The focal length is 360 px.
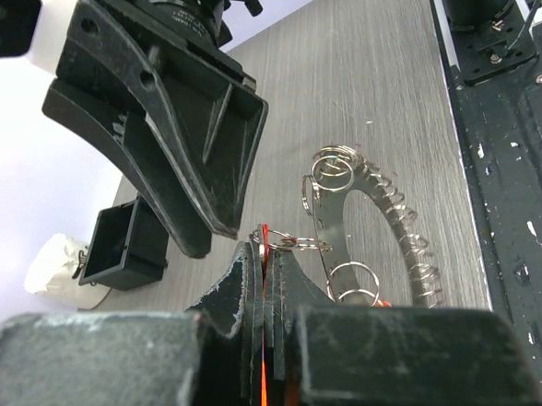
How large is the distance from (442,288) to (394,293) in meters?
0.044

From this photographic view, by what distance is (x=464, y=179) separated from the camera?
0.360 metres

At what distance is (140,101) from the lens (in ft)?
0.559

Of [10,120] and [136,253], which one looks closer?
[136,253]

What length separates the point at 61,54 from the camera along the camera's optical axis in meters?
0.183

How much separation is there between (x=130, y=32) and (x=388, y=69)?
15.88 inches

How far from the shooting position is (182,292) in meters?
0.536

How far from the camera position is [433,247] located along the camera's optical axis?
13.66 inches

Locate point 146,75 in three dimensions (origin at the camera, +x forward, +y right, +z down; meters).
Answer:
(0.167, -0.057, -0.058)

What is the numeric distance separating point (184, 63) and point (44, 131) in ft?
2.365

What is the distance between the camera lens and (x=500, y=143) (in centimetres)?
35.3

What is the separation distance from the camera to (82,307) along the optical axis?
2.154 feet

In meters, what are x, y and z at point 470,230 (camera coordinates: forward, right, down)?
(0.334, 0.187, 0.026)

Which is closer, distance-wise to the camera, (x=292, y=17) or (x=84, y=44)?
(x=84, y=44)

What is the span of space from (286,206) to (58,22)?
0.342 m

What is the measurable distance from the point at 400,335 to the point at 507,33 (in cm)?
48.0

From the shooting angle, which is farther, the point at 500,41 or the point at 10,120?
the point at 10,120

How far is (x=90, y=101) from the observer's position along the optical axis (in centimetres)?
19.5

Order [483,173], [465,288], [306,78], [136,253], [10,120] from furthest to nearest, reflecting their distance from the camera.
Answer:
[10,120] → [306,78] → [136,253] → [483,173] → [465,288]

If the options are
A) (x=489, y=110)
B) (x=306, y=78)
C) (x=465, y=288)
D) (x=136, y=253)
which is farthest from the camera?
(x=306, y=78)

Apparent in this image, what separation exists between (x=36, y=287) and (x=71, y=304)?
7.0 centimetres

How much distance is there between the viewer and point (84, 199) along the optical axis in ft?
2.587

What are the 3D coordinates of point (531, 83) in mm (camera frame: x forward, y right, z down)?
(359, 262, -121)
